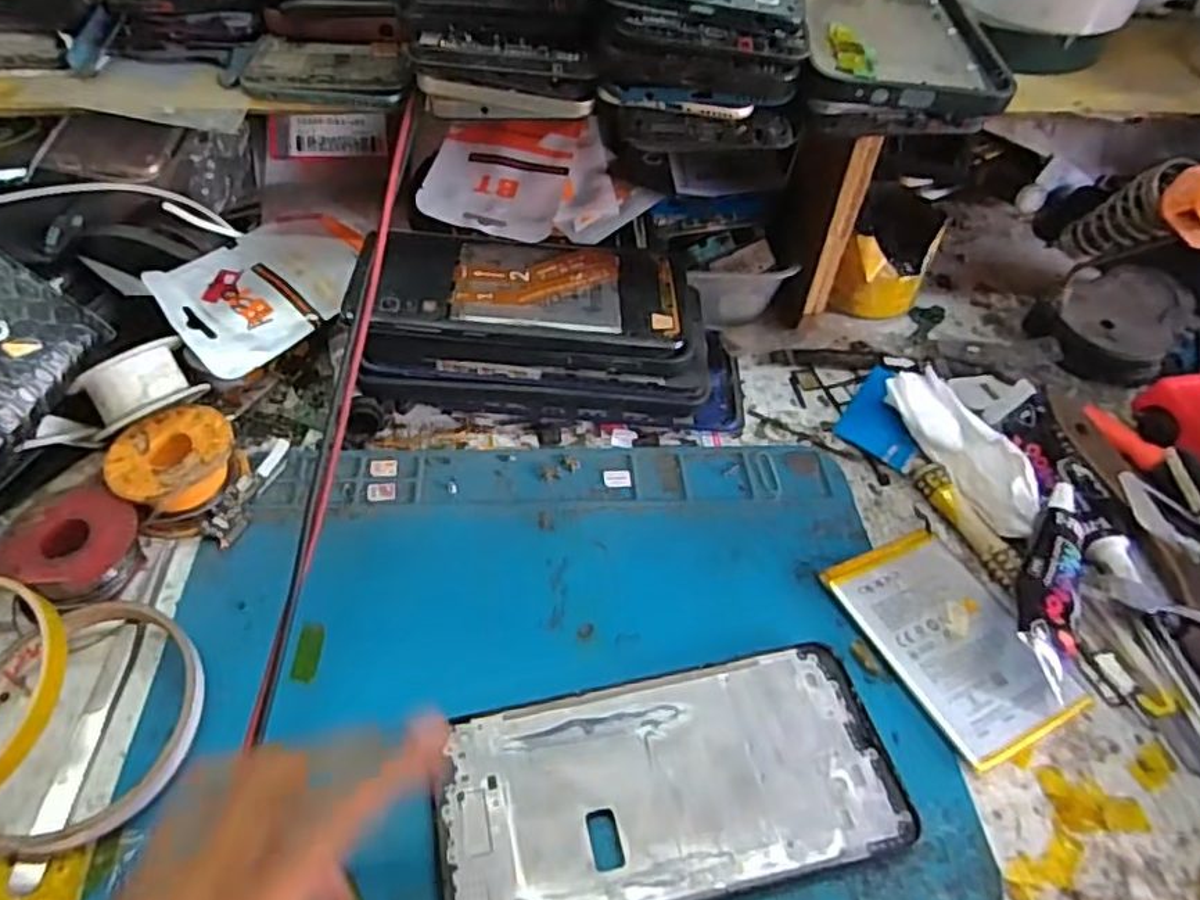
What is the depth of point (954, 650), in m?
0.317
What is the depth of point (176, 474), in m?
0.342
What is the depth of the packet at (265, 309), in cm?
40.0
